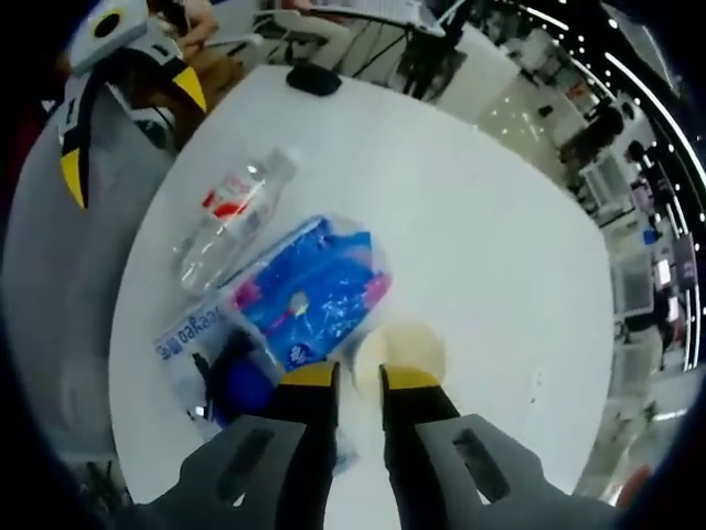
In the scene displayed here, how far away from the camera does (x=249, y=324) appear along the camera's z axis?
15.2 cm

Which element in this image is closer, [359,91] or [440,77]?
[359,91]

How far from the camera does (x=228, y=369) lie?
164 millimetres

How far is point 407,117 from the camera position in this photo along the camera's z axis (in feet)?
1.118

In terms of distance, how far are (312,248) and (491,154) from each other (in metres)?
0.405

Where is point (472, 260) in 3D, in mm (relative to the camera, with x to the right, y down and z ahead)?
(151, -2, 283)

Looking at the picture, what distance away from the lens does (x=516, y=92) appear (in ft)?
9.025

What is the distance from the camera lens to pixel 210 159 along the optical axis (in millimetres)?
236

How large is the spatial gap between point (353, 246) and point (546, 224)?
43.2 cm

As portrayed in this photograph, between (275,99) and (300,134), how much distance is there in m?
0.098

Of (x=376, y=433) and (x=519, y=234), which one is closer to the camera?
(x=376, y=433)

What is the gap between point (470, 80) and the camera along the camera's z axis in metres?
1.172

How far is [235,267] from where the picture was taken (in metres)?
0.209

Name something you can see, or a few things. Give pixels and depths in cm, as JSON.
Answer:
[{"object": "bag", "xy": [204, 337], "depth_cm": 17.2}, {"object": "cup", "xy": [399, 346], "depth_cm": 15.2}, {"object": "bottle", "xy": [228, 218], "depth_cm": 17.3}, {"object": "blue pack", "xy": [310, 296], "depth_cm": 18.1}]

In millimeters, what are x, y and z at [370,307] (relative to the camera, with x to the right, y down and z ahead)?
(12, 43, 215)

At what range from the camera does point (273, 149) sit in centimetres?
26.0

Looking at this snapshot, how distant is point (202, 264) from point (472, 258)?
31.1 centimetres

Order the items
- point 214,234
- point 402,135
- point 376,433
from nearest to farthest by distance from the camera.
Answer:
point 214,234, point 376,433, point 402,135
